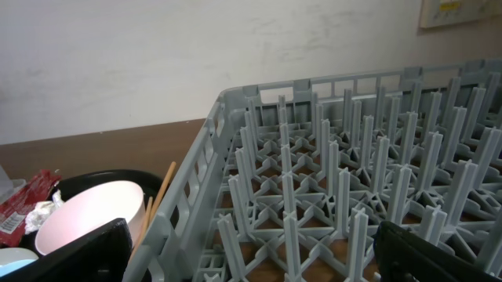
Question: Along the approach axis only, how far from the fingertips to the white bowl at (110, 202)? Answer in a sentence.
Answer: Along the tool axis, the white bowl at (110, 202) sits beyond the tool tip by 21.2 centimetres.

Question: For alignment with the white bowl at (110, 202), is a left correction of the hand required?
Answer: yes

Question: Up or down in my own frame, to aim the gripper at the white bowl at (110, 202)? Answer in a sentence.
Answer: For pointing at the white bowl at (110, 202), the required vertical shift in the end effector's frame is down.

